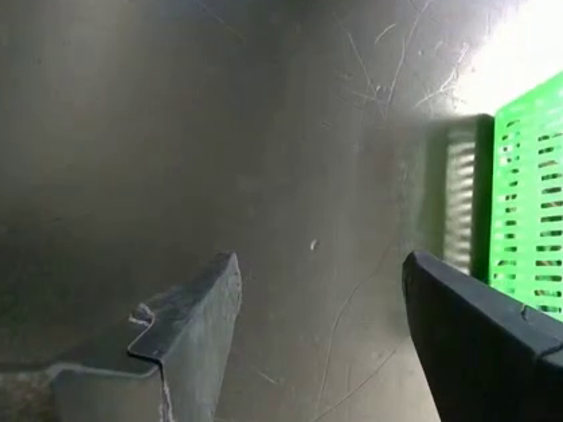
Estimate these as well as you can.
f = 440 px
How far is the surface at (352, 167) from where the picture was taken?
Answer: about 0.197 meters
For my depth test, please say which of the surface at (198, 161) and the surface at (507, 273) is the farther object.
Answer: the surface at (507, 273)
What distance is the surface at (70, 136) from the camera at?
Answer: about 0.142 meters
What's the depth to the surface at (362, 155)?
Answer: about 0.200 meters
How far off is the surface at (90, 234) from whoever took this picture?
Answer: about 0.142 meters
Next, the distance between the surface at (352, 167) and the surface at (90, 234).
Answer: about 0.112 meters
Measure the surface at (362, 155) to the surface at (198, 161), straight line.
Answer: about 0.078 meters
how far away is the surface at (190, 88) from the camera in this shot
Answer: about 0.163 meters
